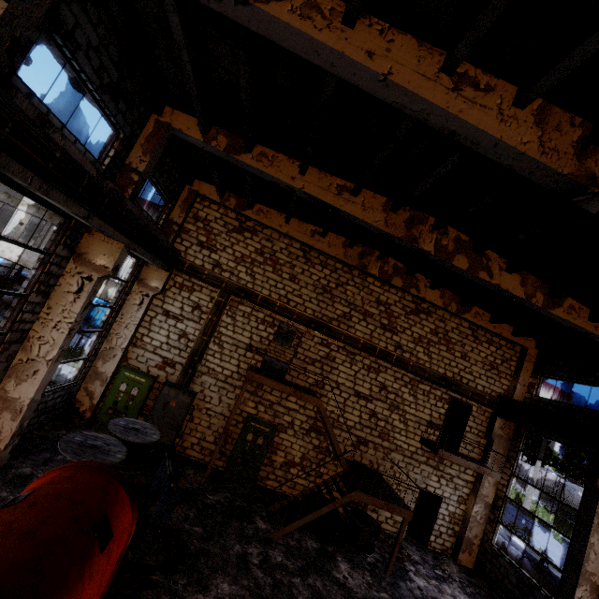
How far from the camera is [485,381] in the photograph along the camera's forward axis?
14391 mm

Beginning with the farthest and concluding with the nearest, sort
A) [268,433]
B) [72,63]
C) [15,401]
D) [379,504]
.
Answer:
1. [268,433]
2. [379,504]
3. [15,401]
4. [72,63]

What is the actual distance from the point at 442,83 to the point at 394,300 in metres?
10.2

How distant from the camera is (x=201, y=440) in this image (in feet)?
40.3

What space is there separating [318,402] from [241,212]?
28.0 feet

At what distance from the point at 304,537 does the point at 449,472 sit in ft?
24.8

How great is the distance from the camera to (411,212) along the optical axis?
9.41m

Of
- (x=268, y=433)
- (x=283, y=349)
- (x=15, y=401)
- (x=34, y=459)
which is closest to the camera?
(x=15, y=401)

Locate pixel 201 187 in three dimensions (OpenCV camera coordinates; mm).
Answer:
(-4184, -4785, 12812)

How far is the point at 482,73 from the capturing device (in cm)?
485

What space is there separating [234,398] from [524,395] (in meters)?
13.5

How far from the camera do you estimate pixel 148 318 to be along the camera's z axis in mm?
12406

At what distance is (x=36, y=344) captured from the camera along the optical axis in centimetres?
755

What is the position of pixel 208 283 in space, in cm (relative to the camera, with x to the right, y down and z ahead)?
(-390, -70, 1280)

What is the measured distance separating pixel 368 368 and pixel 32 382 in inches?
456

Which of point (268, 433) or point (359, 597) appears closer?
point (359, 597)

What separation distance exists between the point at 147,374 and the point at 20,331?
5.20 m

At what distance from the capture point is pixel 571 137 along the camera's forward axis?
5.00 meters

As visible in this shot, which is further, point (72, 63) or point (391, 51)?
point (72, 63)

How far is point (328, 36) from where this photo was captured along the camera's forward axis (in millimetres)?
4496

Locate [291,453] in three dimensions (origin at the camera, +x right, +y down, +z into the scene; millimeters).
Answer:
(-339, 6562, 12766)

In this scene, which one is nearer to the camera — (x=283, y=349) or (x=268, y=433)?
(x=268, y=433)

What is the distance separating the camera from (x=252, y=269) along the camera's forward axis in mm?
13219
